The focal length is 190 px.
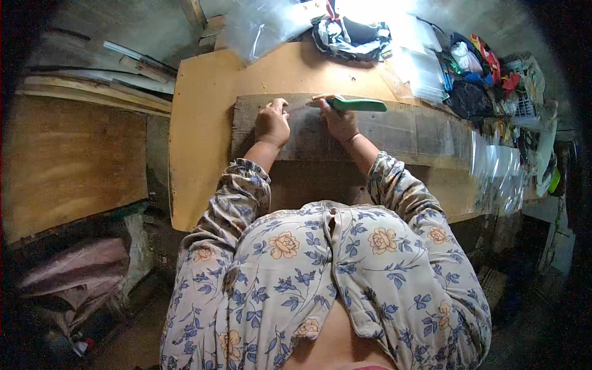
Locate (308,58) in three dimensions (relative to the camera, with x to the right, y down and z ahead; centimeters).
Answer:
(5.0, -33.7, 42.4)

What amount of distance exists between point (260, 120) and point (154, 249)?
1678 mm

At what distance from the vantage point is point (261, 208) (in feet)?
1.158

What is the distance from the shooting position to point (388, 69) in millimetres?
415

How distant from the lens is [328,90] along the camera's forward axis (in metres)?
0.432

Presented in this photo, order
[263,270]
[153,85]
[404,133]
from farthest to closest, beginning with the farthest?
[153,85]
[404,133]
[263,270]

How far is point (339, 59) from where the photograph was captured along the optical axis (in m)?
0.420

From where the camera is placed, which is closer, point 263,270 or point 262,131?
point 263,270

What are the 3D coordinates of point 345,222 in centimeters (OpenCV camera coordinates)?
(6.9, 4.7, 22.9)

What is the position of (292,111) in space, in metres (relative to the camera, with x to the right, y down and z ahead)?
(0.005, -0.166, 0.410)

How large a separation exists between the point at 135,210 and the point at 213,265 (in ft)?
5.964

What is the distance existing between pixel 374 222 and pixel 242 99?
0.389 metres

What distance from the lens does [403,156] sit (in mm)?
401

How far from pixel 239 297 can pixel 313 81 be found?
18.70 inches

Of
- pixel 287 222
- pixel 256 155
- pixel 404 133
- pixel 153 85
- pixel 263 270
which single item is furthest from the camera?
pixel 153 85

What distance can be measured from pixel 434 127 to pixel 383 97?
0.537ft

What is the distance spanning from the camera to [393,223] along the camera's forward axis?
211 mm

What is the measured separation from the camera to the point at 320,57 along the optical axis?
421 mm

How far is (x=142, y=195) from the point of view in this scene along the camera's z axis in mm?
1403

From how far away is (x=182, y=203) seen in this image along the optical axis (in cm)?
45.9

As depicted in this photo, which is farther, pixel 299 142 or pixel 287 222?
pixel 299 142

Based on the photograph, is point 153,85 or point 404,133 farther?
point 153,85

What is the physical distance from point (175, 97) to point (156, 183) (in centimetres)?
131.2
